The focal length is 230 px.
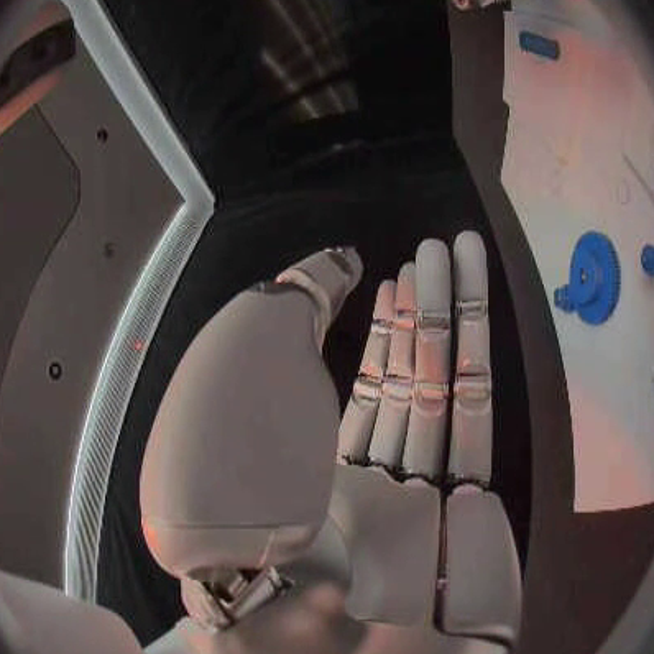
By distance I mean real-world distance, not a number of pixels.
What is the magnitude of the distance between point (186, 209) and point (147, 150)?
49.3 cm

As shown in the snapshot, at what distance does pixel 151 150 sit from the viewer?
1.116 metres

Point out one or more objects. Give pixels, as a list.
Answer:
- gear [590,280]

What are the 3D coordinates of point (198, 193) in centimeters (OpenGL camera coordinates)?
(-99.9, 84.3, -143.9)

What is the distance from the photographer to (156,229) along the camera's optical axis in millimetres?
1217

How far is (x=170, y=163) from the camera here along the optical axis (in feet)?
4.060

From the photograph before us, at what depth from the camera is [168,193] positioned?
1263 mm

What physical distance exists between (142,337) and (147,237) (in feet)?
1.801

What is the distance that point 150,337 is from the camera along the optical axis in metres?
1.155

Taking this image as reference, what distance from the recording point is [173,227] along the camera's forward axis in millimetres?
1311

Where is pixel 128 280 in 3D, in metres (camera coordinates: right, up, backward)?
(-1.269, 0.249, -1.072)

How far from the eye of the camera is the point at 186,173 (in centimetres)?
135.2

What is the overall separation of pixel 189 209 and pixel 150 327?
76.7 cm

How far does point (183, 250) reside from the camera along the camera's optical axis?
53.18 inches

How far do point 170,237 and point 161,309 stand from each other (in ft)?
1.369
